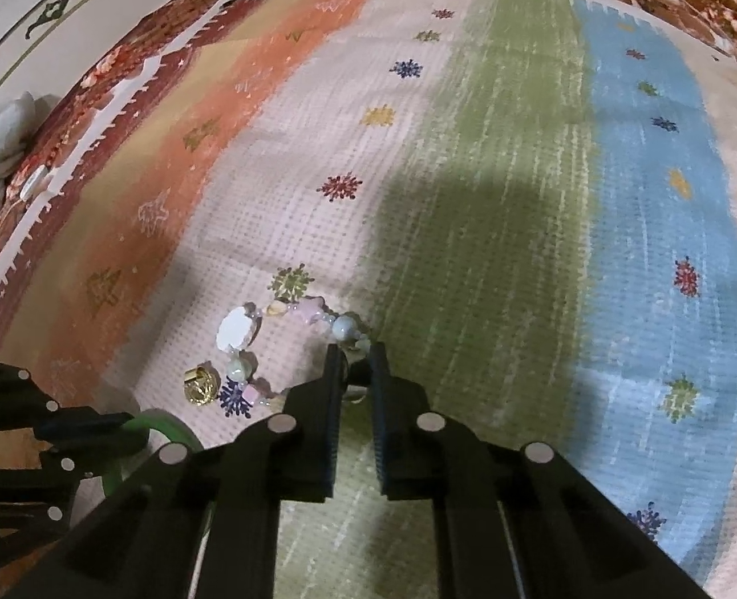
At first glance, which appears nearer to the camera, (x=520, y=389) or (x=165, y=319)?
(x=520, y=389)

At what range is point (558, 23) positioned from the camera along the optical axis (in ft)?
0.693

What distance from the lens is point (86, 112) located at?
13.00 inches

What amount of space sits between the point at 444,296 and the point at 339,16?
31.5 centimetres

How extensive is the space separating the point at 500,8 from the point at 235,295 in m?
0.343

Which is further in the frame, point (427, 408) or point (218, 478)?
point (427, 408)

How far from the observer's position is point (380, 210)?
17.0 centimetres

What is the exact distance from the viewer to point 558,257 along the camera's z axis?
14.3 centimetres

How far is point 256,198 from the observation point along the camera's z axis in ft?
0.620

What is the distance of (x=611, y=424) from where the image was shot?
112 millimetres

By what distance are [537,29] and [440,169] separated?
7.95 inches

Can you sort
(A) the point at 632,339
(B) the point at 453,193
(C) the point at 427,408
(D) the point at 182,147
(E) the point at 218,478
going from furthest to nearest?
(D) the point at 182,147, (B) the point at 453,193, (A) the point at 632,339, (C) the point at 427,408, (E) the point at 218,478

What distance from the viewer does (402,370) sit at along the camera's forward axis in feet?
0.458

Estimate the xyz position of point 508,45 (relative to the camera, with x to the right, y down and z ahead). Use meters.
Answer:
(0.114, -0.198, 0.207)

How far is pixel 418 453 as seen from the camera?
0.249ft

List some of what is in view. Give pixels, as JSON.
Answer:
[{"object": "beaded bracelet", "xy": [244, 331]}]

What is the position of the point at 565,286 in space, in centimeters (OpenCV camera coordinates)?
(8.7, -0.4, 13.8)

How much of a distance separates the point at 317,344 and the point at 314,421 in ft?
0.225
